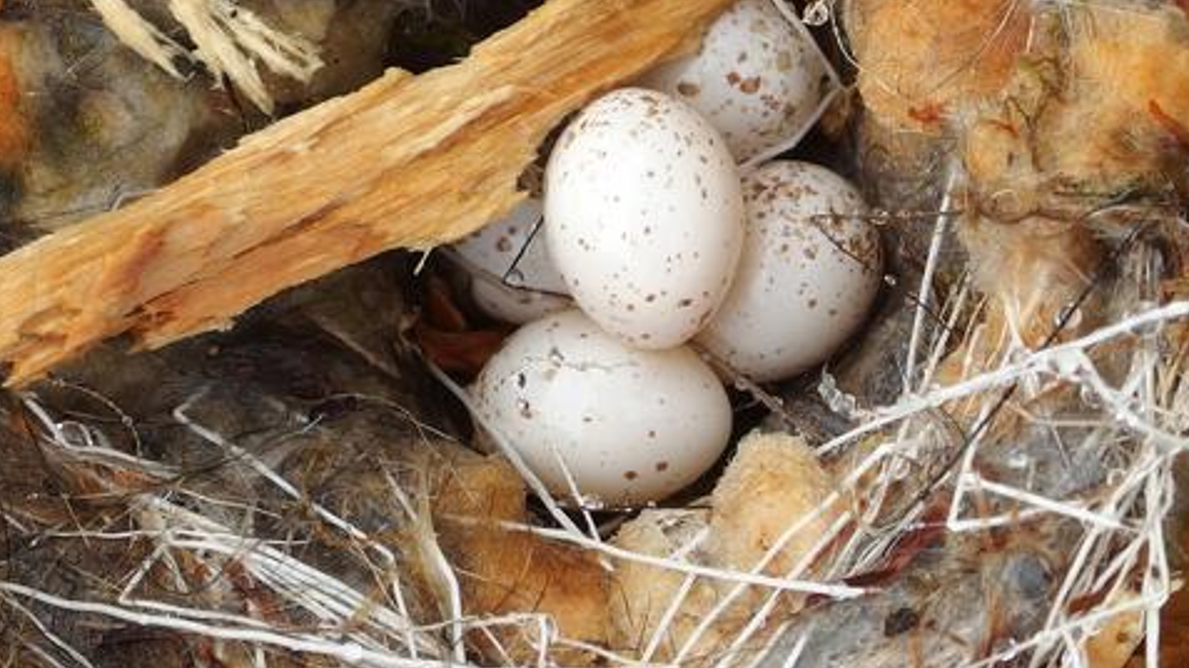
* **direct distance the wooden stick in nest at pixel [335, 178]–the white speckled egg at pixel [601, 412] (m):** 0.02
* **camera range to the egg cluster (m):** 0.20
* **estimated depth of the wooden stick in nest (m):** 0.19
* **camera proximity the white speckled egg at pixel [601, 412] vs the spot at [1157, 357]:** spot at [1157, 357]
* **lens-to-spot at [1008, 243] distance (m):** 0.19
